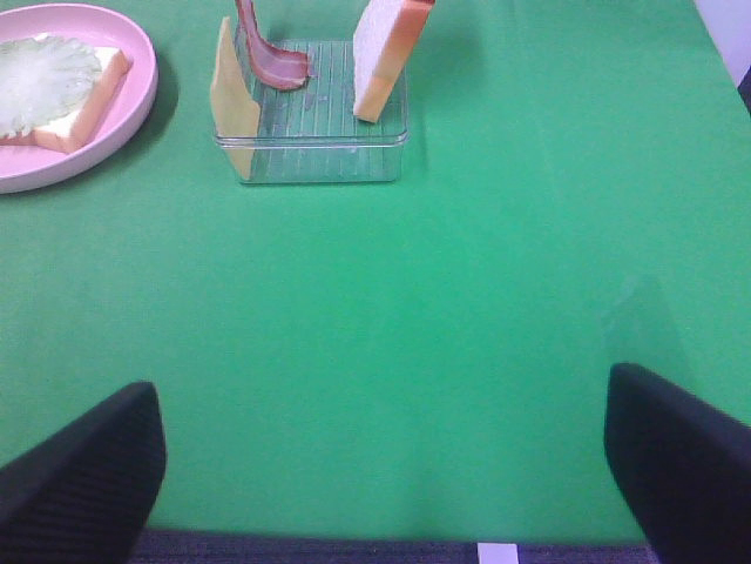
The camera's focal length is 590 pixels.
To keep a napkin apart from the pink plate near <27, 167>, which side of the photo, left or right, should it be placed on?
A: right
B: left
A
If I poke the pink plate near <27, 167> on its right side, will it slide toward the centre of the photo?
A: no
B: yes
A
